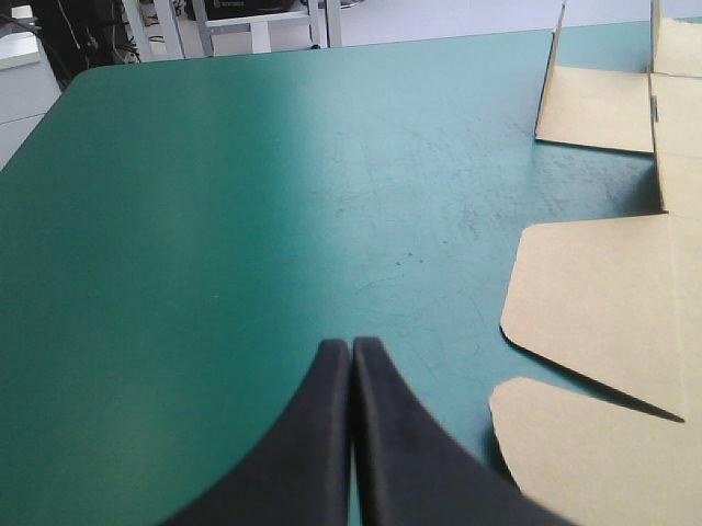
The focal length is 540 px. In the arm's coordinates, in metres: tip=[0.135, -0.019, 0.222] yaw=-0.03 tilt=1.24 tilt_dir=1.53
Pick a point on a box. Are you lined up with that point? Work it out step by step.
Box: pixel (614, 296)
Spot straight below the gripper: below the picture
Error right in the picture ≈ 0.176 m
Error up in the picture ≈ 0.172 m
Picture right, in the arm's axes = (cos(yaw), sin(yaw)) = (cos(-0.03), sin(-0.03)) = (1.000, -0.030)
Picture up, in the arm's axes = (-sin(yaw), cos(yaw)) = (0.030, 1.000)
Move = error right × picture right + error up × picture up = 0.176 × (1.000, -0.030) + 0.172 × (0.030, 1.000) = (0.181, 0.167) m
Goal = tip + move = (0.135, -0.019) + (0.181, 0.167) = (0.316, 0.148) m
Length of the move = √(0.181² + 0.167²) = 0.246 m
Lined up (within 0.02 m)? 0.246 ≥ 0.02, so no
